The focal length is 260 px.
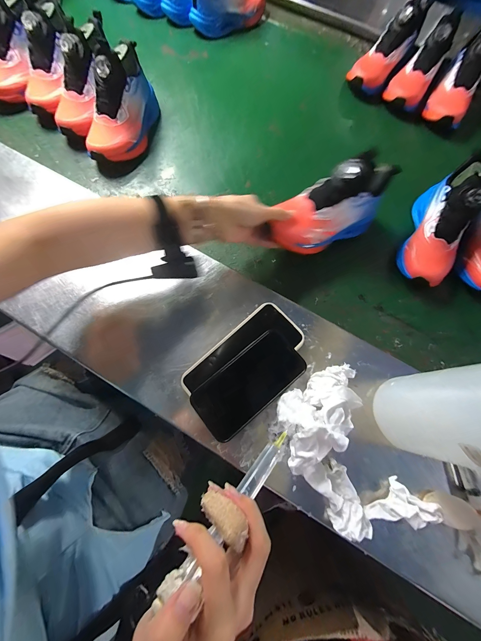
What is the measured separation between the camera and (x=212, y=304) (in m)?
0.394

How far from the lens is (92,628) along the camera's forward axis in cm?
30.7

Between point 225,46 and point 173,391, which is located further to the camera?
point 225,46

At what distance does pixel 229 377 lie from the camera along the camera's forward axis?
0.341 meters

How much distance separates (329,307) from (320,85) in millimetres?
582

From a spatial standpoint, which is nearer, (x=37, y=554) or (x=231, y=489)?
(x=231, y=489)

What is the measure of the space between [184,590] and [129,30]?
102.2cm

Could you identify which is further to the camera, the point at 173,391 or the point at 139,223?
the point at 173,391

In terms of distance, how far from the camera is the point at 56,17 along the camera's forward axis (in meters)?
0.495

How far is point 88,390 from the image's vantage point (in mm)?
463

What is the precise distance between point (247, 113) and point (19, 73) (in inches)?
18.36

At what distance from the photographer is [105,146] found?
0.464 metres

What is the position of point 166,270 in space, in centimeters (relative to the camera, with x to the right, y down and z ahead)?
(-10.1, -6.9, 35.4)

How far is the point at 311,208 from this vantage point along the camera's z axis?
39.0 cm

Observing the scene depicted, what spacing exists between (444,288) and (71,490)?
683mm

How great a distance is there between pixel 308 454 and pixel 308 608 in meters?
0.438

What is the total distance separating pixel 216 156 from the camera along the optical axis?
1.713ft

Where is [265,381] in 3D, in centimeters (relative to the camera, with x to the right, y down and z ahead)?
(3.3, 7.9, 33.9)

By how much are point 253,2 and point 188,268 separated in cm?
81.1

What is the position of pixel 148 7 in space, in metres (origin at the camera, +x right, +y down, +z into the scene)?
(-0.237, -0.805, 0.638)

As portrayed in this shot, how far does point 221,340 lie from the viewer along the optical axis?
0.364m

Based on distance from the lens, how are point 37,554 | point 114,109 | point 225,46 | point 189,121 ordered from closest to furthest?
point 37,554, point 114,109, point 189,121, point 225,46

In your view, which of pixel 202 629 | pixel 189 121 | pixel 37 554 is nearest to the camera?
pixel 202 629
